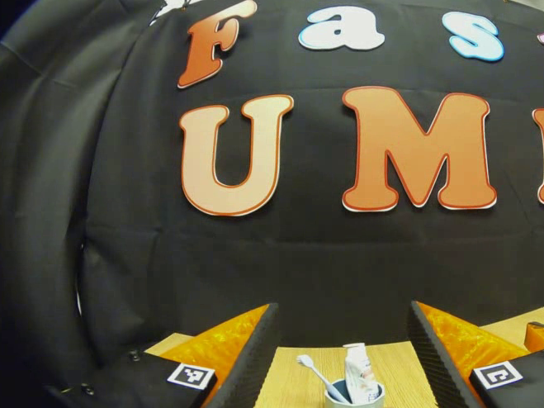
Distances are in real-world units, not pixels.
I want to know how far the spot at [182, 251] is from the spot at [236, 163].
approximately 11.7 inches

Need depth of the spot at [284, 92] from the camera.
approximately 23.7 inches

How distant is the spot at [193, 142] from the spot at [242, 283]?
approximately 16.5 inches

